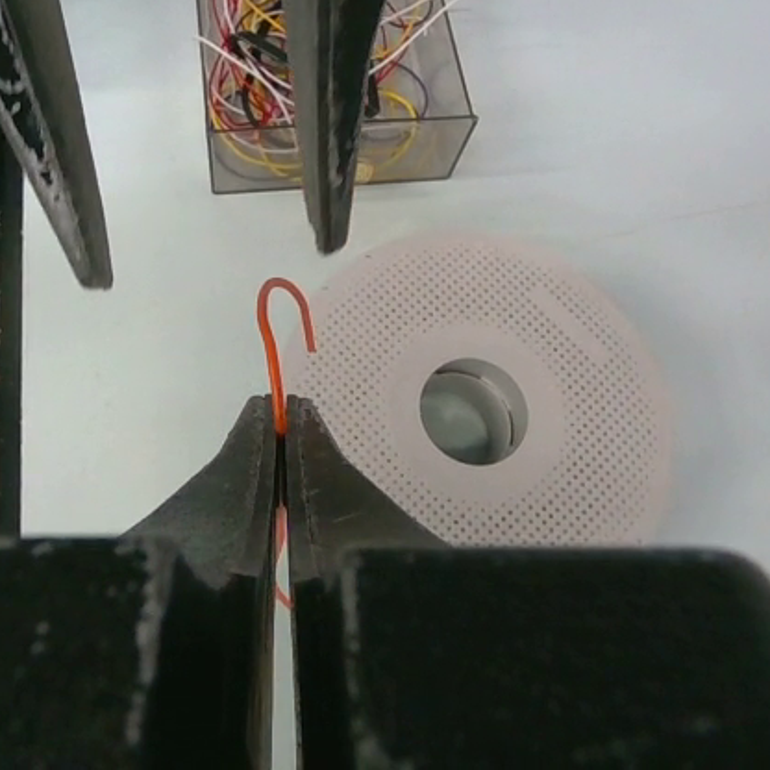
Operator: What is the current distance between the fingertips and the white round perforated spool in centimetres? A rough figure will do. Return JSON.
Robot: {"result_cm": 24}
